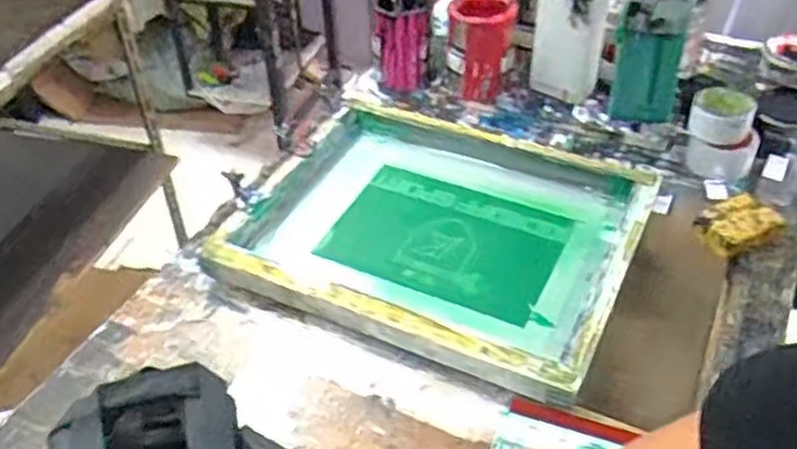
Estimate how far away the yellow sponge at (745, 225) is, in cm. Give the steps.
Endpoints: (701, 240), (774, 208)
Real span ≈ 10.5 cm
Span in the image = √((774 - 701)² + (240 - 208)²) = 80 px
Focal length ≈ 730 px
Distance = focal length × real span / span in the image = 730 × 10.5 / 80 = 95.8 cm
